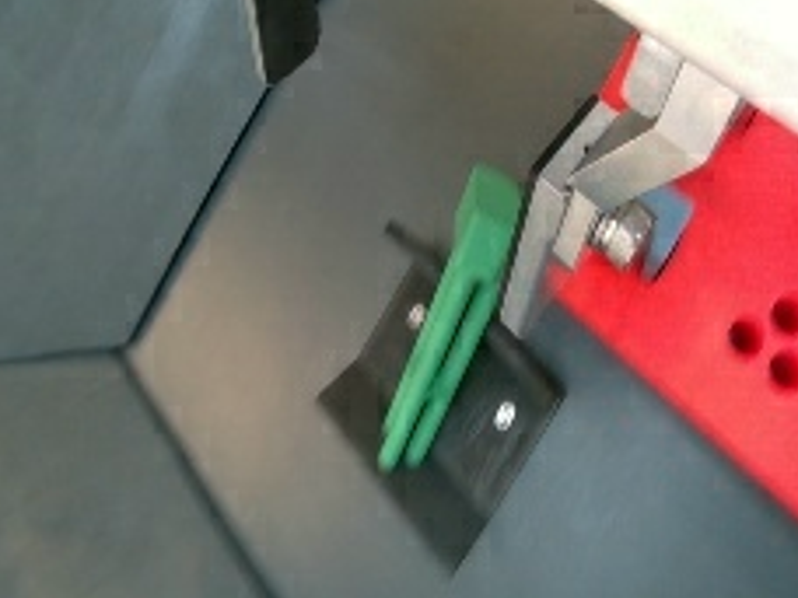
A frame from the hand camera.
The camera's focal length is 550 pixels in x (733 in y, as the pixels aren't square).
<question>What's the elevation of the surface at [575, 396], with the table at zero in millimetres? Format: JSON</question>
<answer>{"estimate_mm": 0}</answer>
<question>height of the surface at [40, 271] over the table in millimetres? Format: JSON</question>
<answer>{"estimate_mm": 61}</answer>
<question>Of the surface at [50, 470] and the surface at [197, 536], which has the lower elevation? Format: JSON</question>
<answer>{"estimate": "surface at [197, 536]"}</answer>
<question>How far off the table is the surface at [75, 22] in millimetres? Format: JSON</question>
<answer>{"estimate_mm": 98}</answer>
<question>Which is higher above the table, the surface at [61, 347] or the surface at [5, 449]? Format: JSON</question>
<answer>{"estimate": "surface at [5, 449]"}</answer>
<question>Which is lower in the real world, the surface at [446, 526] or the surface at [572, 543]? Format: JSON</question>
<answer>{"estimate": "surface at [572, 543]"}</answer>
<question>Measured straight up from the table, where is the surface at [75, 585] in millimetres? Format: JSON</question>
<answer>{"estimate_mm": 74}</answer>
